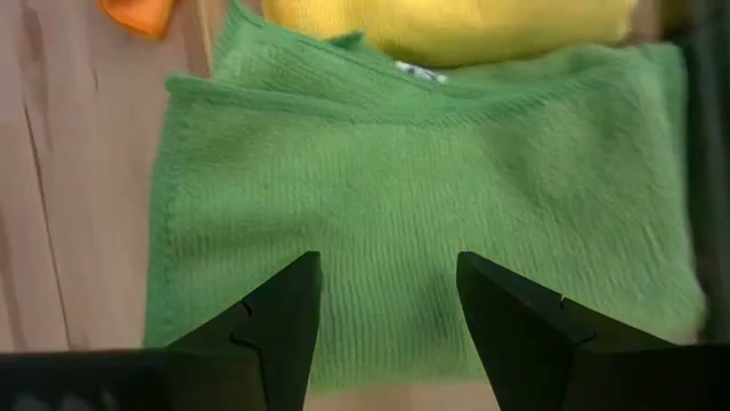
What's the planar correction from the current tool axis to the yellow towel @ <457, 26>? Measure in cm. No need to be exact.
Move 3 cm right and 7 cm up.
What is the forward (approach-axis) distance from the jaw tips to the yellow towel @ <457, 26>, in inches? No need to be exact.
3 in forward.
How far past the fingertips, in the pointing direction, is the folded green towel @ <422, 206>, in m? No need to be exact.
0.04 m ahead.
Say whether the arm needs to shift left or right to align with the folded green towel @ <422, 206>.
Hmm, right.
